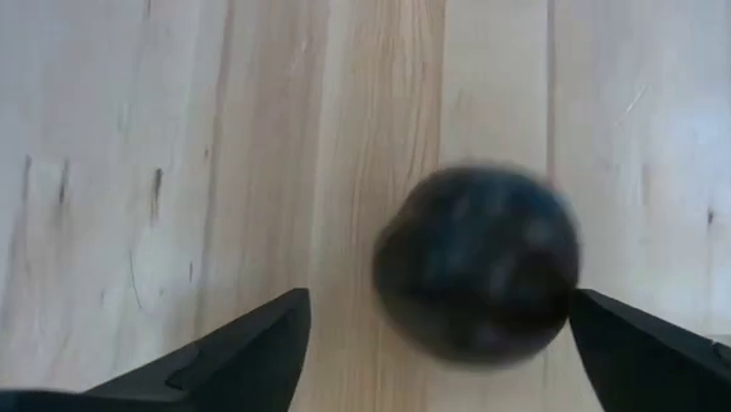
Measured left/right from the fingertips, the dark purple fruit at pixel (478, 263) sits 0.7 cm to the right.
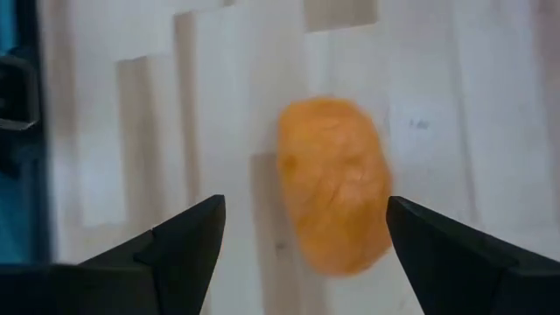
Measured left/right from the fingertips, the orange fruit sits 1.4 cm to the right.
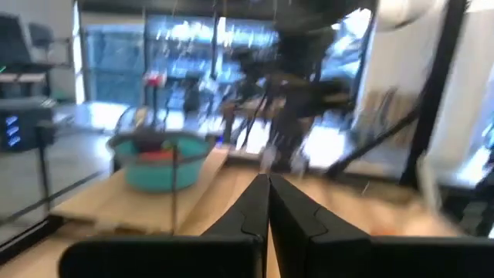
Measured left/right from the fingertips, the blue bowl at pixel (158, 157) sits 15.6 cm to the left.
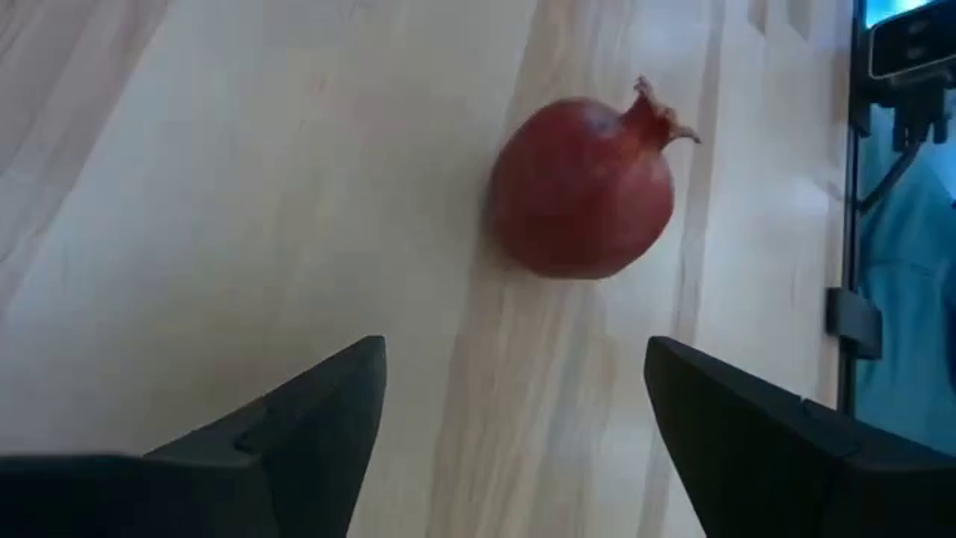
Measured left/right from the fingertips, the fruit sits 1.3 cm to the right.
